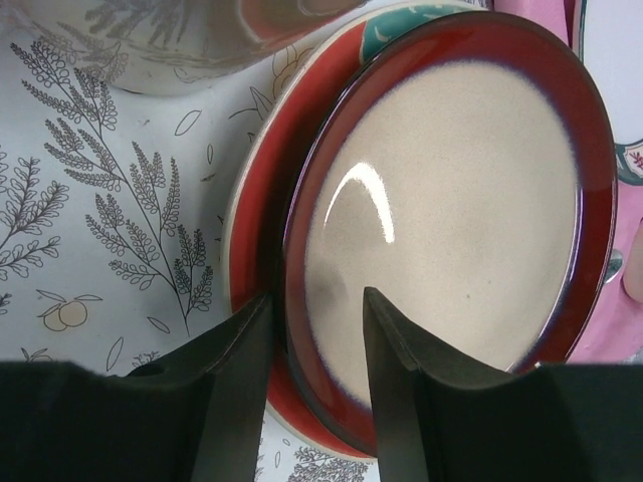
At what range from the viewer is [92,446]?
38 millimetres

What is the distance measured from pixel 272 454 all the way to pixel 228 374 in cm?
14.4

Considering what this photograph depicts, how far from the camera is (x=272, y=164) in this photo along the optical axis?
136 mm

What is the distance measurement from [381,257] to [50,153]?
127 millimetres

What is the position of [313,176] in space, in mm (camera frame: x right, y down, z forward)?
(-3, -24, 137)

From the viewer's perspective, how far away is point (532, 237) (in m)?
0.212

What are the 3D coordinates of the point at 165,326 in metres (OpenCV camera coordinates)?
(-0.062, 0.032, 0.156)

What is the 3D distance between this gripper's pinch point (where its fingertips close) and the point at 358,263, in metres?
0.026

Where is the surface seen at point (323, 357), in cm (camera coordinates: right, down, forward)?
(0.0, 4.7, 16.3)

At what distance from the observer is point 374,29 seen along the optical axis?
144 mm

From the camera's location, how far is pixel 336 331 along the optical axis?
166 mm

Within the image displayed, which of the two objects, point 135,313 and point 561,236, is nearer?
point 135,313

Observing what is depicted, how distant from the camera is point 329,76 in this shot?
0.453 feet

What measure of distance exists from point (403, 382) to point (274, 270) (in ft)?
0.235

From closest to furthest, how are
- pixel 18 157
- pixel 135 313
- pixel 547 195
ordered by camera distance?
pixel 18 157 → pixel 135 313 → pixel 547 195

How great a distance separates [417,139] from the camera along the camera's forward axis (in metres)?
0.166

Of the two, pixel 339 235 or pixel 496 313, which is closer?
pixel 339 235

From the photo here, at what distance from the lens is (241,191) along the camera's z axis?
0.433 ft

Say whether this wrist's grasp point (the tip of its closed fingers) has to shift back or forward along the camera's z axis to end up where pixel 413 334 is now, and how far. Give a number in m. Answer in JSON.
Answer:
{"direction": "back", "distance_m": 0.054}

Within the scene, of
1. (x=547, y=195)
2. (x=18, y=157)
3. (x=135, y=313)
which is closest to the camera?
(x=18, y=157)

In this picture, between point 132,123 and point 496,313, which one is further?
point 496,313

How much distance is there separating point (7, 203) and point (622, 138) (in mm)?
349

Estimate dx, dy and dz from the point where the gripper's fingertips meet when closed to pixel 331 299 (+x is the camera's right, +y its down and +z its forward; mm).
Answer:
(5, 3, 13)

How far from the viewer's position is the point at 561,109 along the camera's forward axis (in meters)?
0.195

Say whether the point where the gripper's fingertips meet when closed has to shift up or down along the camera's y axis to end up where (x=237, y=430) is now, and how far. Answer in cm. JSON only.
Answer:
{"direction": "down", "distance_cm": 2.0}

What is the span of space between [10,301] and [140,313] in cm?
4.0

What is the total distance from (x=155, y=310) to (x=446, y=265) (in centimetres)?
13.1
